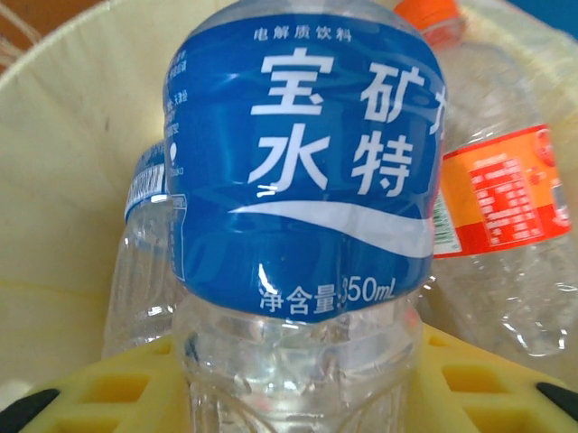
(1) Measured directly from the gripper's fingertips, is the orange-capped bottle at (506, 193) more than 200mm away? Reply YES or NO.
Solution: NO
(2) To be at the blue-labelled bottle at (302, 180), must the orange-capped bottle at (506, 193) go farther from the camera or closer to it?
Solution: closer
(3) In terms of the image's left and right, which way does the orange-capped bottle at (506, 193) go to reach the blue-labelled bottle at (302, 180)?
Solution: left
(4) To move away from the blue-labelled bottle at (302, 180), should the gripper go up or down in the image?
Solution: down
